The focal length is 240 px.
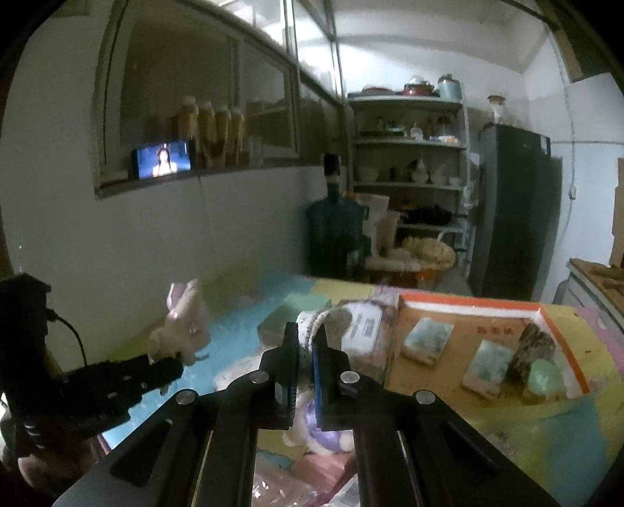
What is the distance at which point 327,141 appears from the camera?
65.93 inches

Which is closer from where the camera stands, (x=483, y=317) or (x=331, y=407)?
(x=331, y=407)

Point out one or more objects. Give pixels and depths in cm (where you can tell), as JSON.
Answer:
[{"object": "orange-rimmed cardboard box", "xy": [455, 337], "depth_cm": 30.0}, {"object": "floral tissue box", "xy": [367, 324], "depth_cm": 27.6}, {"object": "white patterned cloth toy", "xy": [310, 324]}]

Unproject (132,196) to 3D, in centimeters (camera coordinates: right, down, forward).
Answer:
(-31.7, -12.6, 34.0)

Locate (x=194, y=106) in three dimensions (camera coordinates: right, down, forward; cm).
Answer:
(-25.7, -36.8, 42.0)

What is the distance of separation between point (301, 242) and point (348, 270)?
0.801ft

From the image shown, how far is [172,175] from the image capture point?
423mm

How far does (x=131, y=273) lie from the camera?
35.6 cm

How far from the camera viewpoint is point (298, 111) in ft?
3.64

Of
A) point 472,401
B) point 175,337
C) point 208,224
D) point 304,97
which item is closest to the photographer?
point 175,337

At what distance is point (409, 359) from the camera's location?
0.28 metres

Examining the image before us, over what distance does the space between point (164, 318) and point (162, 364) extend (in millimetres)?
326

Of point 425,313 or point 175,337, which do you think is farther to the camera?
point 425,313

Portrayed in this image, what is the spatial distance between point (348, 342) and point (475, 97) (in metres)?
2.48

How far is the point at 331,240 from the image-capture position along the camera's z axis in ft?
3.47

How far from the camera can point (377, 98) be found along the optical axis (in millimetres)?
1505

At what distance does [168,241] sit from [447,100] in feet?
6.69

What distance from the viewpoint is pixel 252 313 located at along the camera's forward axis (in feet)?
1.39
